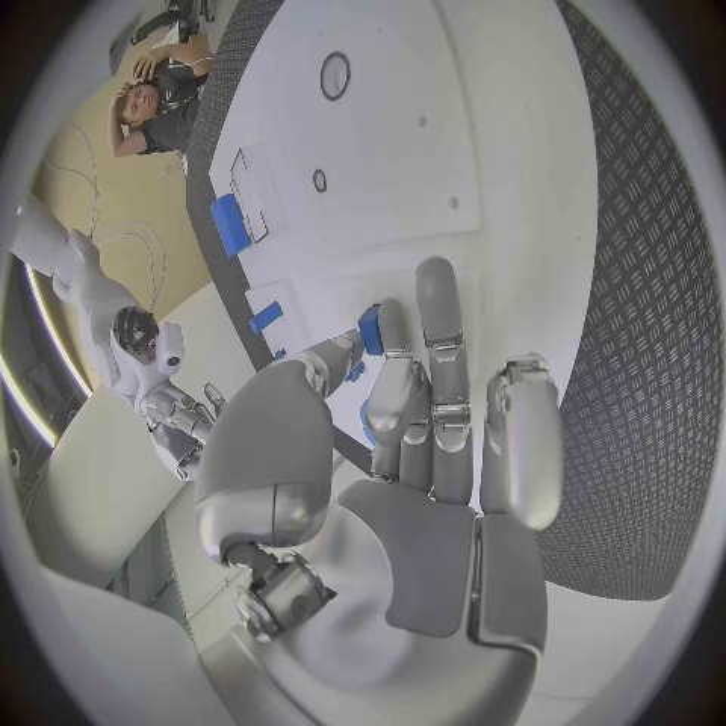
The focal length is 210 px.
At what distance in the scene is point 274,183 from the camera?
134mm

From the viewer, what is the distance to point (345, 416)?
29.7 cm

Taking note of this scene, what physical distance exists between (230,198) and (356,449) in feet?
1.217

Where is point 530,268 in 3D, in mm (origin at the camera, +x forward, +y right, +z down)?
(66, 69, -32)

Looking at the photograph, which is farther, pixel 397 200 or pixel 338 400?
pixel 338 400

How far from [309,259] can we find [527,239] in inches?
5.89

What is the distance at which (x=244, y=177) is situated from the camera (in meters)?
0.130

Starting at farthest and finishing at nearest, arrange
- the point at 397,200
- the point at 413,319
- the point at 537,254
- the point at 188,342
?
1. the point at 188,342
2. the point at 413,319
3. the point at 397,200
4. the point at 537,254

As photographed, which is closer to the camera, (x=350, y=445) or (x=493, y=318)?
(x=493, y=318)

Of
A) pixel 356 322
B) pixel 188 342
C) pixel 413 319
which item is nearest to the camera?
pixel 413 319

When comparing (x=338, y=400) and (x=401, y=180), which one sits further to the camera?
(x=338, y=400)

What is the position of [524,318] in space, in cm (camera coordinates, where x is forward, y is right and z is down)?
(7.9, 7.4, -1.7)

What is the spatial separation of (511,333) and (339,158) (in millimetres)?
116

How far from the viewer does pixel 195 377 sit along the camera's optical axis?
1.192 m

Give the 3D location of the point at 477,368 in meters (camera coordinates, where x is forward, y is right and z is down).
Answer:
(0.106, 0.062, 0.002)

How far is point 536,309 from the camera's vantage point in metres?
0.073

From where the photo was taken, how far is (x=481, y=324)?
3.78 inches

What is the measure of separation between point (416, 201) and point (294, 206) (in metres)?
0.103

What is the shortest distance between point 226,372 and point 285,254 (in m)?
1.571

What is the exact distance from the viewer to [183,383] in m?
1.113

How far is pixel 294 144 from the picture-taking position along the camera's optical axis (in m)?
0.101

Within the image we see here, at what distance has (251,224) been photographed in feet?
0.520

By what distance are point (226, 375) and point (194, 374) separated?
254 mm
